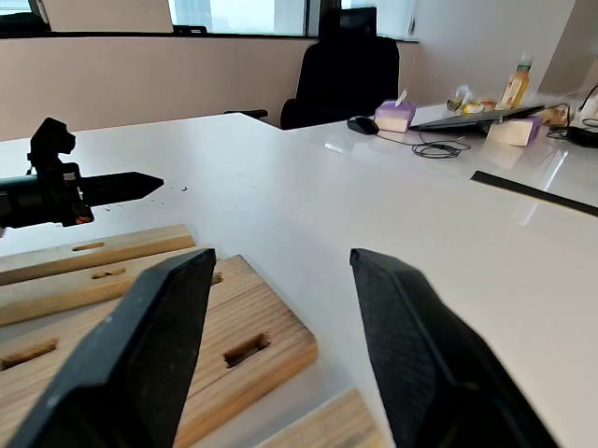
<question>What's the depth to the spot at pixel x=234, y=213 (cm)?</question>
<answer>I'd say 40.2 cm.</answer>
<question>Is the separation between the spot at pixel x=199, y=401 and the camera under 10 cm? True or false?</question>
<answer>false</answer>
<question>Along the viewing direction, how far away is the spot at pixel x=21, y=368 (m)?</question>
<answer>0.189 m or so.</answer>
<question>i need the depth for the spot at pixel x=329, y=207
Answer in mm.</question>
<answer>Around 420 mm.</answer>
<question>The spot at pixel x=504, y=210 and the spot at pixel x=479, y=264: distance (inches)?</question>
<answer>~6.4 in</answer>
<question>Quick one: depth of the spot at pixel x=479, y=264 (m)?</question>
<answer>About 0.321 m from the camera.</answer>
